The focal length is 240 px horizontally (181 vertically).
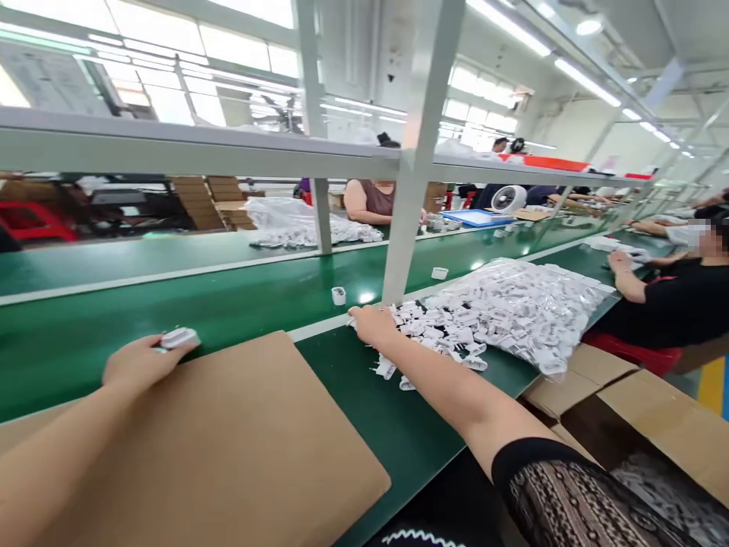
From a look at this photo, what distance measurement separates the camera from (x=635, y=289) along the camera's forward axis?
66.1 centimetres

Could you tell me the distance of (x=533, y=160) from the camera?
2.154ft

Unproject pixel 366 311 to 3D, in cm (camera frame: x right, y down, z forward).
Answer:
(0.6, 10.7, 50.8)

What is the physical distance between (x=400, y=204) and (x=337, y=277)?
64.8 centimetres

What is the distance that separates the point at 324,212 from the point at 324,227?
0.073 metres

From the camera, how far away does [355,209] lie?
1.311 meters

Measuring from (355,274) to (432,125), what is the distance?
2.572 ft

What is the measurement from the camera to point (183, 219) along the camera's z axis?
2.998 meters

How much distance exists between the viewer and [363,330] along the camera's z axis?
1.484 feet

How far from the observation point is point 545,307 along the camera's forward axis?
1.575 feet

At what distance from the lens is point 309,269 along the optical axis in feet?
3.640

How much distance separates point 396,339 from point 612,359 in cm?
72.1

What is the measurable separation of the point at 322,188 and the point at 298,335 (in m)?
0.584

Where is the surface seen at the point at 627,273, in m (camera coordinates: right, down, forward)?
(0.977, -0.003, 0.738)

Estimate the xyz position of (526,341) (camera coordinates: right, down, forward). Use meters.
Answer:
(0.337, 0.188, 0.443)

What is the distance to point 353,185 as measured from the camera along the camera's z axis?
129.5 cm

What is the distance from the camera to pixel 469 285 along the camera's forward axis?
0.619 m
